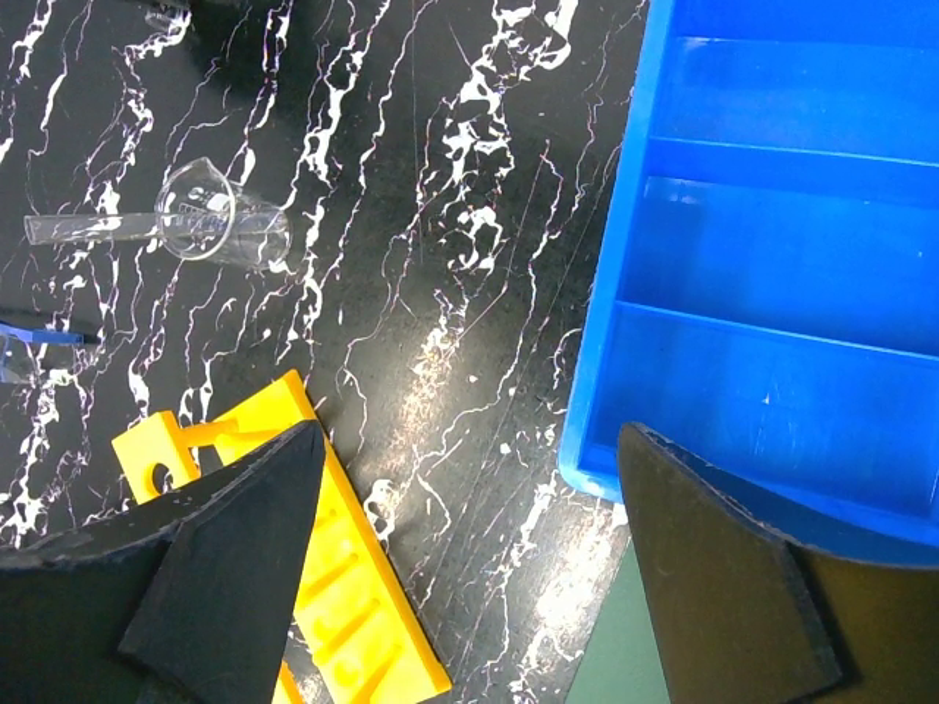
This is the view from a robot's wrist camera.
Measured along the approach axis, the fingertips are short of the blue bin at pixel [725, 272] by 16.5 cm.
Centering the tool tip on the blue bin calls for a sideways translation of 14.5 cm to the right.
